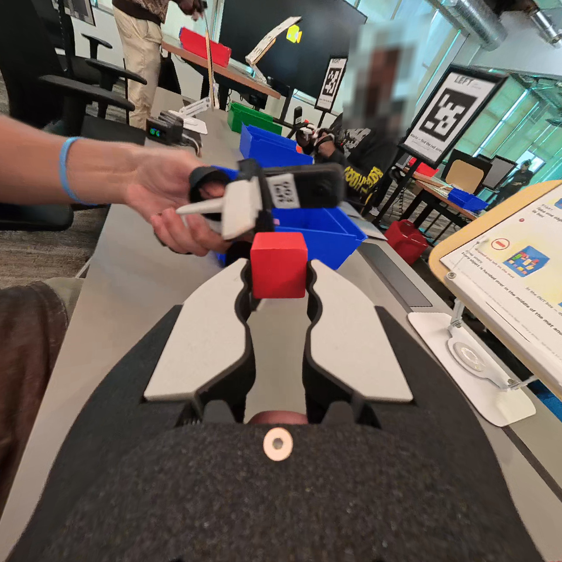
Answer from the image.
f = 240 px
(1) ok so the red cube seen at 278,269 and pixel 313,345, which one is further away from the camera in this shot
Answer in a sentence.
Solution: Seen from the camera, of the red cube seen at 278,269 and pixel 313,345 the further one is the red cube seen at 278,269.
(2) Need to know the nearer one: pixel 248,39 or the grey table seen at 127,273. Answer in a sentence.
Solution: Depth-wise, of pixel 248,39 and the grey table seen at 127,273, the nearer is the grey table seen at 127,273.
(3) Pixel 539,127 or pixel 414,212, farther from camera? Answer in a sentence.
Solution: Between pixel 539,127 and pixel 414,212, the object deeper in the scene is pixel 539,127.
(4) For this image, determine the depth of pixel 230,32. Answer in a sentence.
Solution: The camera sees pixel 230,32 at a depth of 274.8 centimetres.
(5) Work out how far the red cube seen at 278,269 is from the grey table seen at 127,273. Answer in a sentence.
Solution: The actual distance between the red cube seen at 278,269 and the grey table seen at 127,273 is close to 30.5 centimetres.
(6) Does the camera see pixel 442,382 at a greater distance than pixel 65,182?
Solution: Nope.
(7) Could you tell me how far apart pixel 230,32 and pixel 442,382 really are? Answer in a sentence.
Solution: Between pixel 230,32 and pixel 442,382, the distance is 401.9 centimetres.
